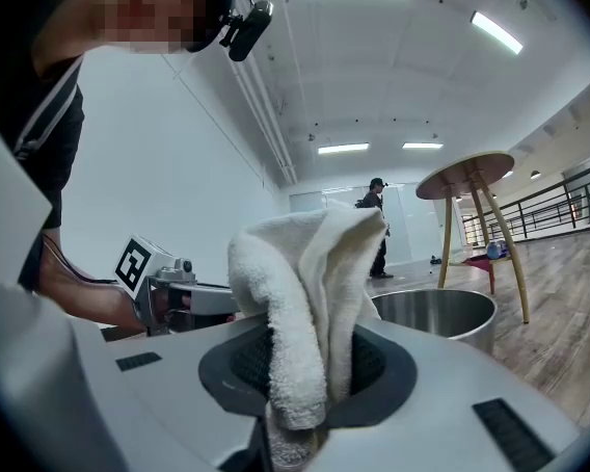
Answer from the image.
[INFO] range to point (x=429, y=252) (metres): 3.615
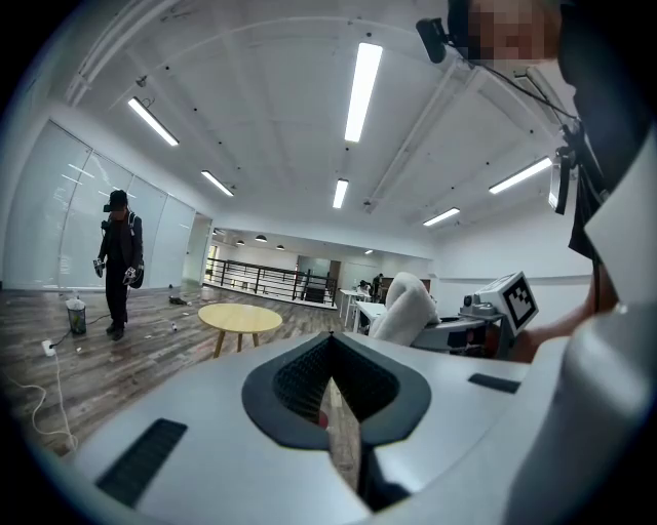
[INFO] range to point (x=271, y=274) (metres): 5.022
